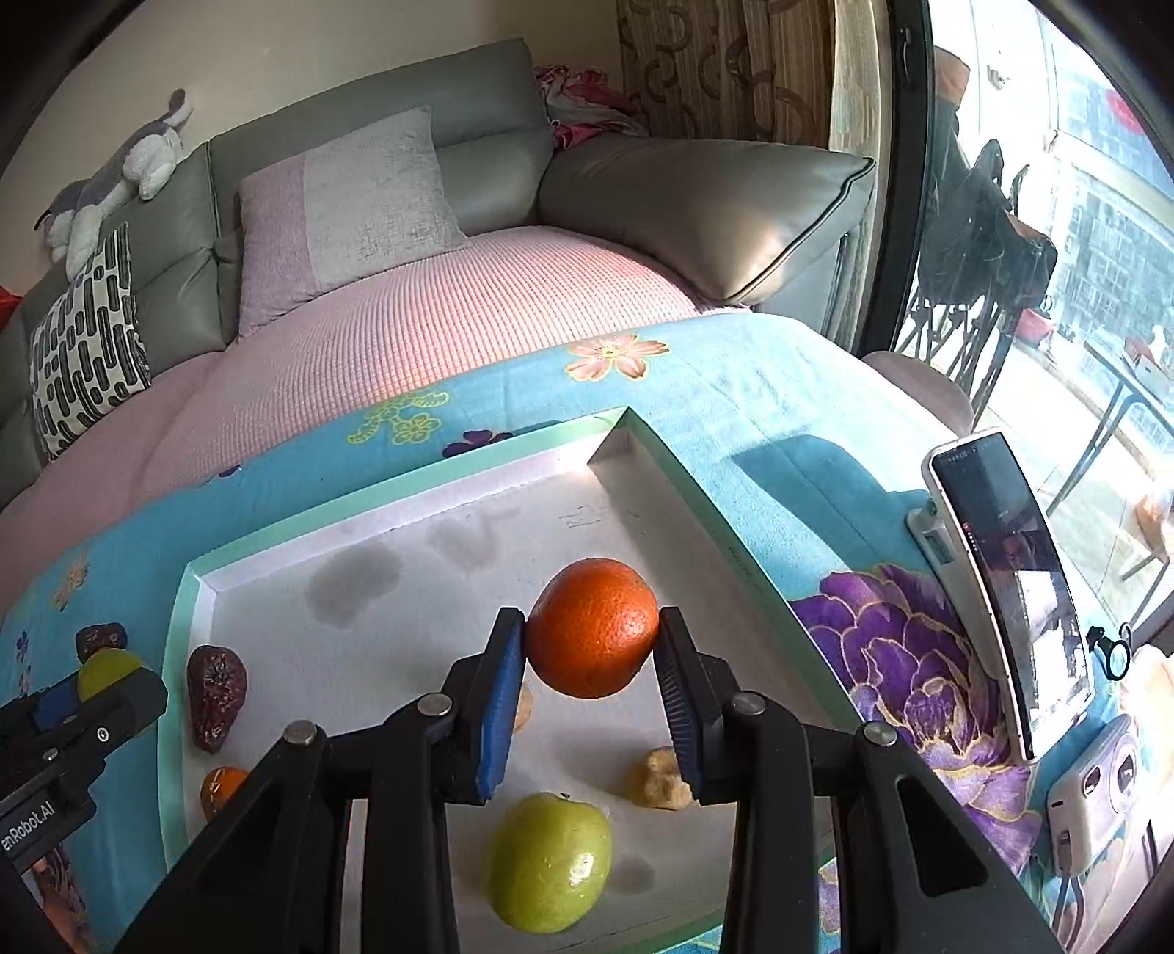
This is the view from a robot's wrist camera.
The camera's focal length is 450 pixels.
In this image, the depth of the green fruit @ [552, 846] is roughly 10.3 centimetres.
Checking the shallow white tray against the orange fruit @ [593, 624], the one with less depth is the orange fruit.
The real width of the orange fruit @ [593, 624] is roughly 3.1 centimetres.
